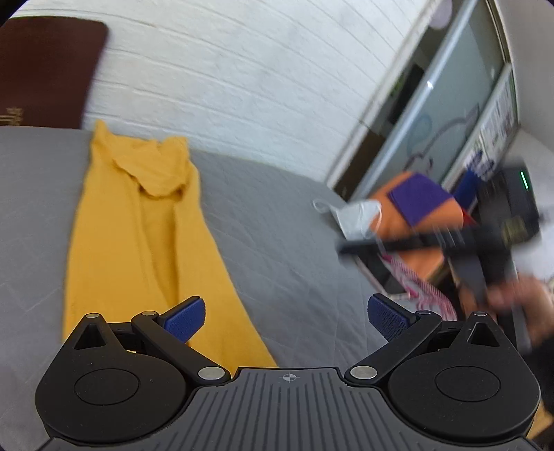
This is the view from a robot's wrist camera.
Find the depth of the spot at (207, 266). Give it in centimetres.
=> Maybe 28.1 cm.
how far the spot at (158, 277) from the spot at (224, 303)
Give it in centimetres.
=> ~7.4 cm
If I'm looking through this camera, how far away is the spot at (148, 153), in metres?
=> That's 0.388 m.
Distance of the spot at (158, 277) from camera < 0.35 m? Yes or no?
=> Yes.
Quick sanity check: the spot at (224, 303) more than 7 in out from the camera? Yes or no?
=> Yes.
